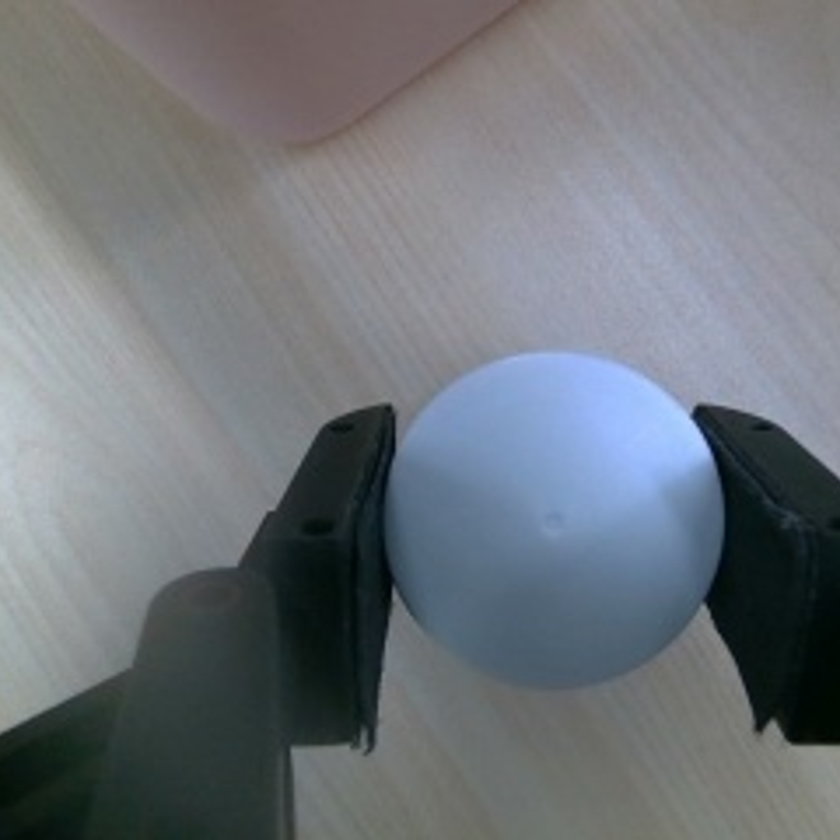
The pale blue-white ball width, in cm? About 3.9 cm
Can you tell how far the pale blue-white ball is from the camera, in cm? About 8.4 cm
